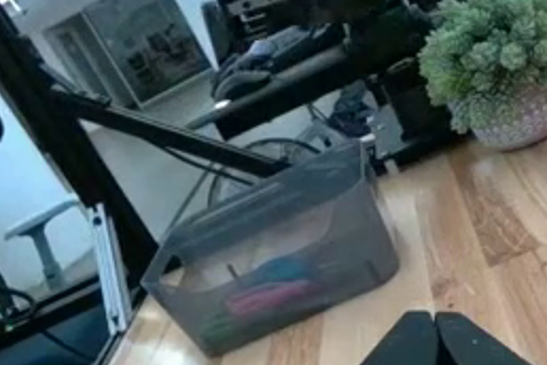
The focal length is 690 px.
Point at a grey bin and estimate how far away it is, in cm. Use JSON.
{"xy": [295, 272], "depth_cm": 53.1}
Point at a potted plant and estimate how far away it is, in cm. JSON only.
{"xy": [507, 41], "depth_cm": 57.0}
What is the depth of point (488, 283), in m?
0.47
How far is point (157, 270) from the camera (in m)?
0.59
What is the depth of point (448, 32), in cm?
60.0
